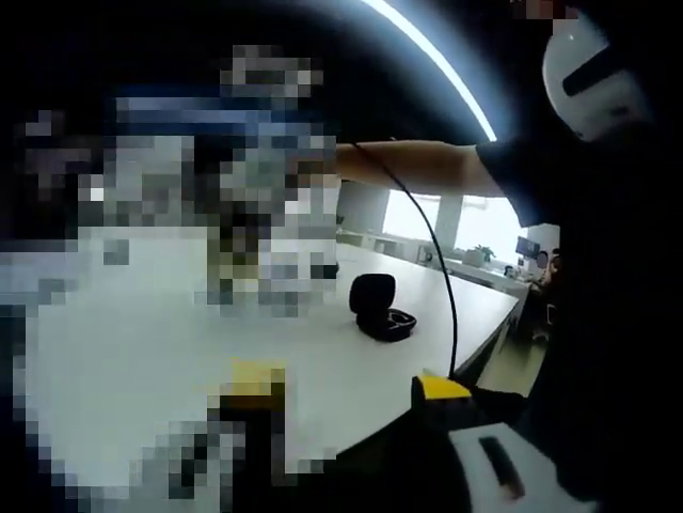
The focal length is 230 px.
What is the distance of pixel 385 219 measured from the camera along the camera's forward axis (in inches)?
226.82

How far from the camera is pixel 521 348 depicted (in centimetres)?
187.3

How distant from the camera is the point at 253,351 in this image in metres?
0.19

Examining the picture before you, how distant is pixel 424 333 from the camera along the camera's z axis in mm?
299

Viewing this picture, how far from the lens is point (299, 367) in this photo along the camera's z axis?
0.18 m

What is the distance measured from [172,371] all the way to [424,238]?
17.529ft

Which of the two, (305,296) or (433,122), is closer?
(305,296)

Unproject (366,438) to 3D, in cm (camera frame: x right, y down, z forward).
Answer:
(1.3, 11.1, 11.6)

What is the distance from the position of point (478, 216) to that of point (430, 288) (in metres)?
4.53

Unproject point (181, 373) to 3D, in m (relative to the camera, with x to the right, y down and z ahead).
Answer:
(-0.130, 0.083, 0.126)

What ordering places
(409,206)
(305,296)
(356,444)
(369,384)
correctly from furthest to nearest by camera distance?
(409,206) > (305,296) > (369,384) > (356,444)

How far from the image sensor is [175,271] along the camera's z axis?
324 mm

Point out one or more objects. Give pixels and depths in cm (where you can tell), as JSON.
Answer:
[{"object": "dark sleeve", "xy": [525, 180]}, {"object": "white table", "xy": [138, 342]}, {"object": "open black case", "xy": [378, 310], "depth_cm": 31.5}, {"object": "black cable", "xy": [446, 278]}]

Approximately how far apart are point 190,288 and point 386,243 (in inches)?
194.55

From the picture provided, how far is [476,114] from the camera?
6.054 feet

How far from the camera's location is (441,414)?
6.4cm

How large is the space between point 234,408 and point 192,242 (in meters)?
0.72

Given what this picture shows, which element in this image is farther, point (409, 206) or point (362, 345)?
point (409, 206)
